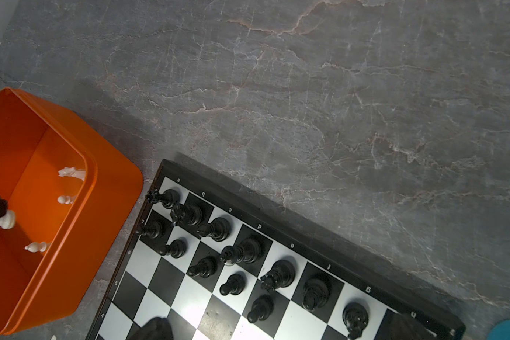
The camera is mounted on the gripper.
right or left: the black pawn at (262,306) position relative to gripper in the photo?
left
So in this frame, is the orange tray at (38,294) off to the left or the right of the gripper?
left
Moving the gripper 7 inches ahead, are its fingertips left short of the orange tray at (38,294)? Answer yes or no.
no
